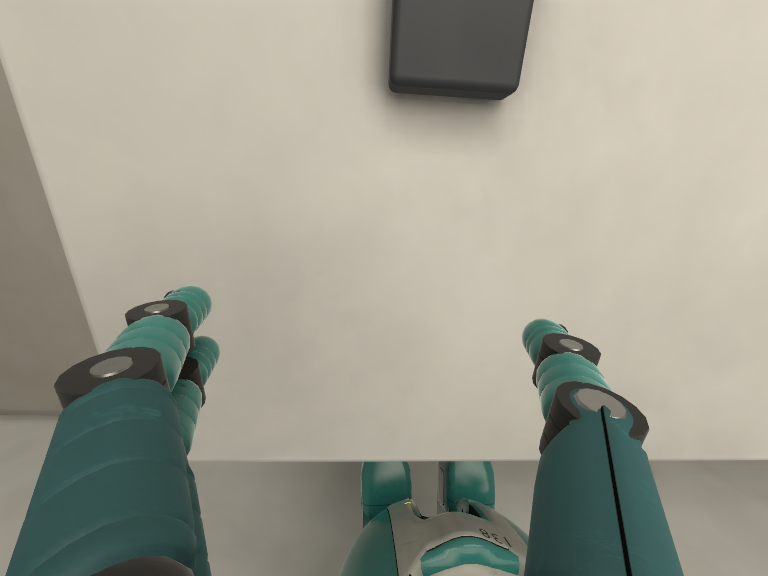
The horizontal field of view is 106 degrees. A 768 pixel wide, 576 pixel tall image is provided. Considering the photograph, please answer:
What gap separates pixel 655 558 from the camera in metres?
0.04

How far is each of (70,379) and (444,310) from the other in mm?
287

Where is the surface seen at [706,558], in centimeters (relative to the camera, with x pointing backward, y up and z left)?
(-83.8, -77.9, -92.9)

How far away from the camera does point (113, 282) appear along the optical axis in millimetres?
289

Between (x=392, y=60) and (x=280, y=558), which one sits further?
(x=280, y=558)

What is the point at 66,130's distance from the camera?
0.24m

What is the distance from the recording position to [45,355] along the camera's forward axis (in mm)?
1104

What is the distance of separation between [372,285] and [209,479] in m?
1.10

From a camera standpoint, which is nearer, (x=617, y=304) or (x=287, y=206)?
(x=287, y=206)

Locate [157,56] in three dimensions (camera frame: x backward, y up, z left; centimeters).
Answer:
(-22.9, 18.2, 17.8)

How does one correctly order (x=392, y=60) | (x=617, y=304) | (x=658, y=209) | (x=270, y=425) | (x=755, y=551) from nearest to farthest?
(x=392, y=60) < (x=658, y=209) < (x=617, y=304) < (x=270, y=425) < (x=755, y=551)

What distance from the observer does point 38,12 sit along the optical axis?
0.710 ft

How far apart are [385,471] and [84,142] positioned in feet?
2.30

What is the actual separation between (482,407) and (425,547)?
0.23 meters

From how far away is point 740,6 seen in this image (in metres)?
0.23

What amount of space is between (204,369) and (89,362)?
48mm

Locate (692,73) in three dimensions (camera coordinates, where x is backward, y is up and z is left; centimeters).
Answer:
(-24.9, 18.4, -26.4)

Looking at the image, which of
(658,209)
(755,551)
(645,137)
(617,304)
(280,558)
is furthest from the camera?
(755,551)

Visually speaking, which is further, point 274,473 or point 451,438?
point 274,473

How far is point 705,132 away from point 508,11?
0.22m

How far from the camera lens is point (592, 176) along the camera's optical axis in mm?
275

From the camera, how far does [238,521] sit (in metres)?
0.87

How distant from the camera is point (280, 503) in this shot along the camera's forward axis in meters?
0.92
